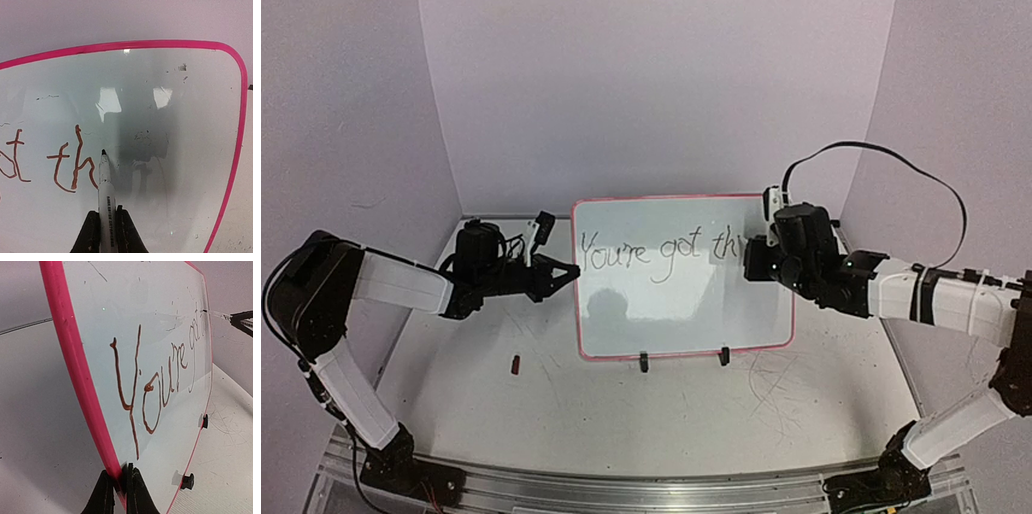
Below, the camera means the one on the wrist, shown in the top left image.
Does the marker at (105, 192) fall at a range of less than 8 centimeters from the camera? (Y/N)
N
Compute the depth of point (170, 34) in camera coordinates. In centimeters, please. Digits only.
41.1
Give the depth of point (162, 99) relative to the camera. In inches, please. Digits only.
5.0
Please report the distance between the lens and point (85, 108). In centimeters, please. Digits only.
13.2
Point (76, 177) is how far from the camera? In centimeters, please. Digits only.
14.9
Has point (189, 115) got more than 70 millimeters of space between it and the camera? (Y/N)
Y
